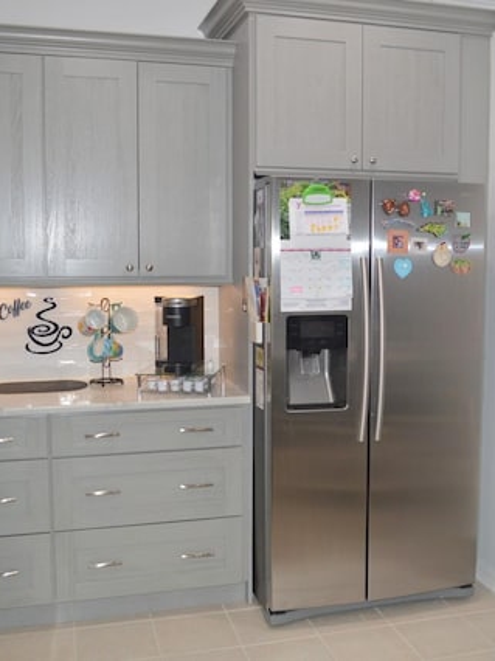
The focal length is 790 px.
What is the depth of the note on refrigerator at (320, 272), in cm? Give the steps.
Opposite edges: (279, 274), (352, 274)
Actual size: about 28.2 cm
Size in pixels = 352 - 279 = 73 px
Depth = focal length * actual size / size in pixels = 790 * 28.2 / 73 = 305.2 cm
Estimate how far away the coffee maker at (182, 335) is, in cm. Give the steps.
Opposite edges: (179, 297), (180, 375)
Actual size: about 34.9 cm
Size in pixels = sqrt((180 - 179)^2 + (375 - 297)^2) = 78 px
Depth = focal length * actual size / size in pixels = 790 * 34.9 / 78 = 353.5 cm
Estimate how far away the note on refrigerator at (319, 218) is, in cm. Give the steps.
Opposite edges: (288, 218), (349, 218)
Actual size: about 23.2 cm
Size in pixels = 349 - 288 = 61 px
Depth = focal length * actual size / size in pixels = 790 * 23.2 / 61 = 300.5 cm
